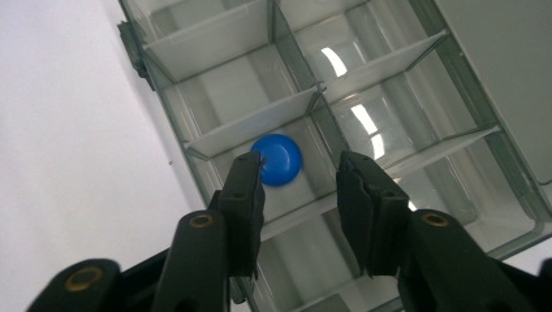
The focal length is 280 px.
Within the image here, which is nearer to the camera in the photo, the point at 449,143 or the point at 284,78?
the point at 449,143

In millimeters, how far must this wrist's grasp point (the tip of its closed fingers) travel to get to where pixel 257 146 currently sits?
44

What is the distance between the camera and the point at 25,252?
0.501ft

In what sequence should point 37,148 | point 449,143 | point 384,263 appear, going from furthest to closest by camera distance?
point 37,148 > point 449,143 > point 384,263

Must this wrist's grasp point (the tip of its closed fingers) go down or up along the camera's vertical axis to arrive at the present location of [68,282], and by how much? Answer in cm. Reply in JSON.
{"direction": "down", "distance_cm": 1.6}

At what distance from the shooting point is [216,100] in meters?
0.164

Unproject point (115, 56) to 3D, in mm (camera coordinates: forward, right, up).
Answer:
(166, -95, 59)

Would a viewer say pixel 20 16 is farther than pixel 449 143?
Yes

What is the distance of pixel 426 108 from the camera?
0.539ft

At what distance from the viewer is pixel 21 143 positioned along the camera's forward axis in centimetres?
16.0

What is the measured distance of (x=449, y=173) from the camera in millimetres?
160

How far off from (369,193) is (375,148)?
97 millimetres

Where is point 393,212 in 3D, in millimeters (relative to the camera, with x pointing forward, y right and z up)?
(68, 29, -14)

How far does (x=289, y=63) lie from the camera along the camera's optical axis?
6.15 inches

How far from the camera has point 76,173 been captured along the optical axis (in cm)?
15.8

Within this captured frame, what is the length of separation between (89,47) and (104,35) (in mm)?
11

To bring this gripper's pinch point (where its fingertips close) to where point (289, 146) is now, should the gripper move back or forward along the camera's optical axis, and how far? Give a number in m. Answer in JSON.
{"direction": "forward", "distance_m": 0.037}

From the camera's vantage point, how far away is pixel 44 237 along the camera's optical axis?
0.154 meters

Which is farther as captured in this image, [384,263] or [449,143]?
[449,143]

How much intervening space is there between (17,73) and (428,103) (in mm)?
241

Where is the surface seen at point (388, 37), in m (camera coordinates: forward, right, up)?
(0.169, 0.068, 0.072)

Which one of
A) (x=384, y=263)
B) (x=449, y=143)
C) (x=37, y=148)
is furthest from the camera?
(x=37, y=148)

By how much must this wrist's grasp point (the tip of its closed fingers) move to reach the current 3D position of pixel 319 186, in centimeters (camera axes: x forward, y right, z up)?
(4.7, 1.6, -1.1)

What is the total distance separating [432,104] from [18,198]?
0.240 m

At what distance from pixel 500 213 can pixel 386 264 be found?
122mm

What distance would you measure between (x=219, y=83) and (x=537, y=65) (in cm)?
18.6

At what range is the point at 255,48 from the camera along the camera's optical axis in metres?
0.166
